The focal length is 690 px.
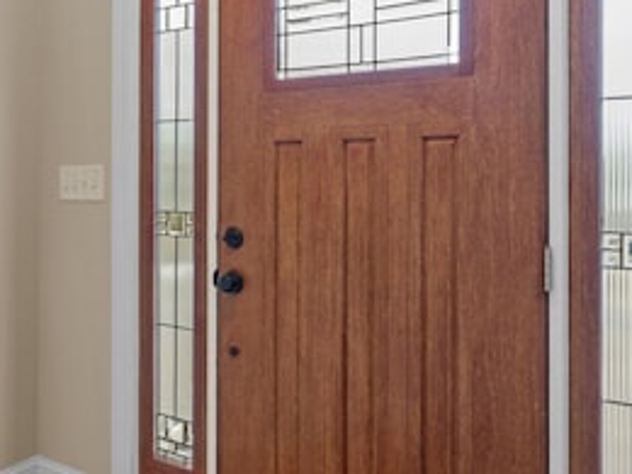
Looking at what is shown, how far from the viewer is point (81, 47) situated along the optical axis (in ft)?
7.89

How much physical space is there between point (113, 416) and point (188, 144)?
3.30 feet

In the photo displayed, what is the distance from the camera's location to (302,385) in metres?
2.14

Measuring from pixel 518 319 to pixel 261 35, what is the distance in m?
1.07

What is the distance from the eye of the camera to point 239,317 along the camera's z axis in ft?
7.26

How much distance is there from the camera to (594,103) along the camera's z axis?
1.77 meters

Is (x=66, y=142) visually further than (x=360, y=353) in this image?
Yes

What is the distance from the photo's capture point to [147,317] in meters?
2.38

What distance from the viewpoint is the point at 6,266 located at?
7.93 ft

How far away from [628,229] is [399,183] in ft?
1.73

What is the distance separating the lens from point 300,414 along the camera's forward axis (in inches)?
84.7

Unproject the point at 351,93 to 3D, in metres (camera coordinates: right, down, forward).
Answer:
(0.08, -0.41, 2.00)

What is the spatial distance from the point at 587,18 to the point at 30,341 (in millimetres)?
2120

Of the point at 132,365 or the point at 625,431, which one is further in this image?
the point at 132,365

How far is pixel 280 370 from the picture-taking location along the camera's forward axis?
217 cm

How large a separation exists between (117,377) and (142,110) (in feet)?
3.11

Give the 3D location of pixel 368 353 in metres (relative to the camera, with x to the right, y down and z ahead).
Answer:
(0.12, 0.32, 2.05)

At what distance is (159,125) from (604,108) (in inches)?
51.7

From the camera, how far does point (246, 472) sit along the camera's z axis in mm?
2247

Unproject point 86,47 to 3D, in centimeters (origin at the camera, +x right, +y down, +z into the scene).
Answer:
(-85, -71, 239)

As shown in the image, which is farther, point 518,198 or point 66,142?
point 66,142
